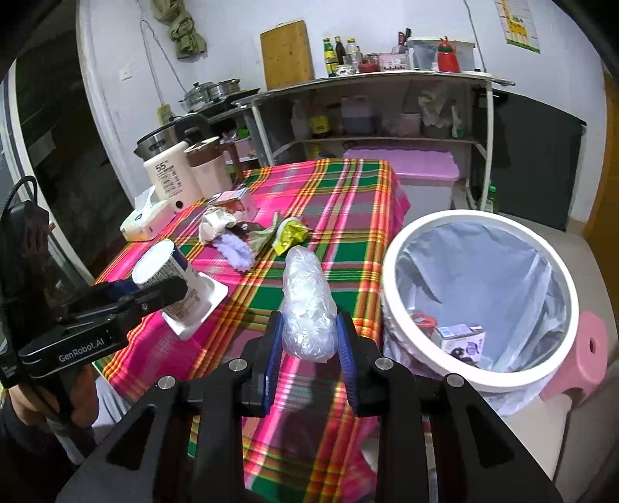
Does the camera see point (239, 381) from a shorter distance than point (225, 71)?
Yep.
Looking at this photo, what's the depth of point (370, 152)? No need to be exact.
105cm.
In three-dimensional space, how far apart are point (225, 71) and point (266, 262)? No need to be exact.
164cm.
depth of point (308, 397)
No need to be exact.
16cm.
